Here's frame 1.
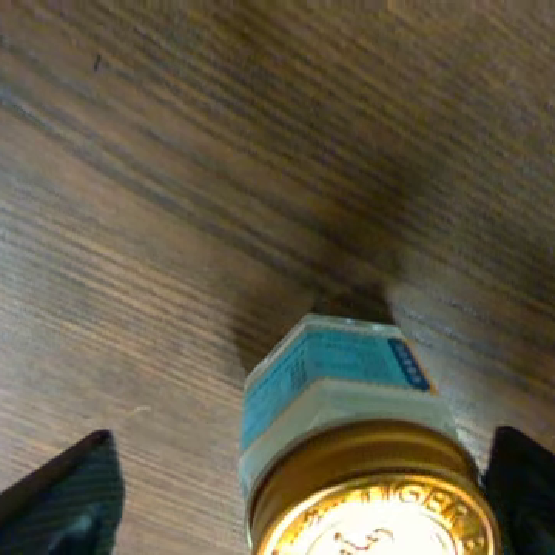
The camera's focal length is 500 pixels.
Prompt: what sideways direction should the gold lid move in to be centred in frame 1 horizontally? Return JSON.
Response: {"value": "left"}

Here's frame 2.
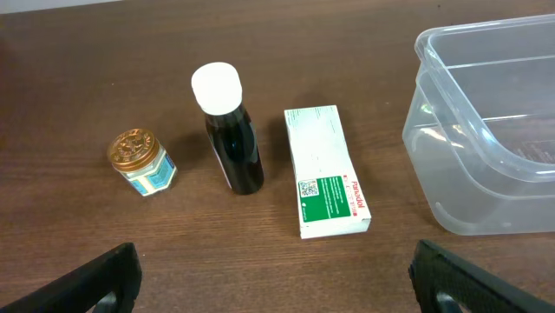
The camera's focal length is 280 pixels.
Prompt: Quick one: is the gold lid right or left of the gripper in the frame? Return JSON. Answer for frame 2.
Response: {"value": "left"}

